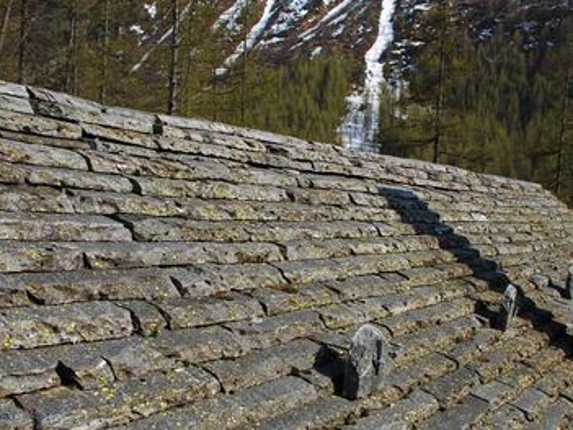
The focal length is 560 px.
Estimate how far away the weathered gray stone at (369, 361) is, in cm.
295.3
